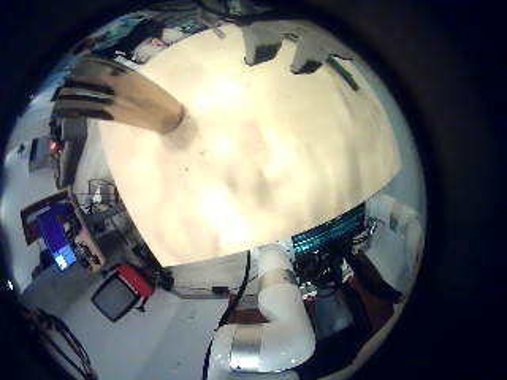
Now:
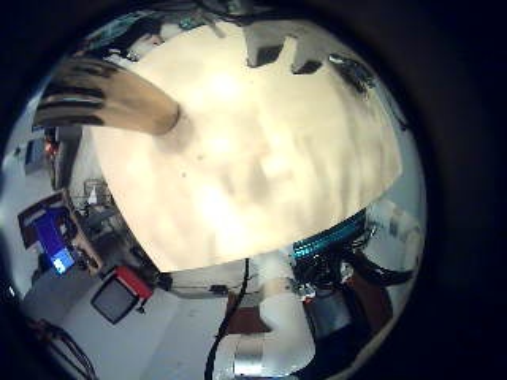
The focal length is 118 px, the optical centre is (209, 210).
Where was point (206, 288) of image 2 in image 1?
[207, 290]
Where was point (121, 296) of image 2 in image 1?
[121, 294]
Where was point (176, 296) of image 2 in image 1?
[177, 297]
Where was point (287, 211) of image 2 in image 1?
[285, 205]
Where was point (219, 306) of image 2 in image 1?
[219, 307]
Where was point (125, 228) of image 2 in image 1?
[129, 228]
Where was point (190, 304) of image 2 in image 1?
[191, 305]
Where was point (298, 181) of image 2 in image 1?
[295, 175]
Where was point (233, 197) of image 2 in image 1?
[233, 191]
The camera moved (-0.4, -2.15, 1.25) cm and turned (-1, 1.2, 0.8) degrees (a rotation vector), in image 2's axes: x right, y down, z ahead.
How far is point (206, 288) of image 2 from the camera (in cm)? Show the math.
Same point in image 1: (207, 290)
Lens distortion: too large to triangulate
Depth by eye: about 150.3 cm
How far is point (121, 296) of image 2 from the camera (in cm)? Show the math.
Same point in image 1: (121, 294)
Lens distortion: too large to triangulate
Depth by eye: about 98.6 cm
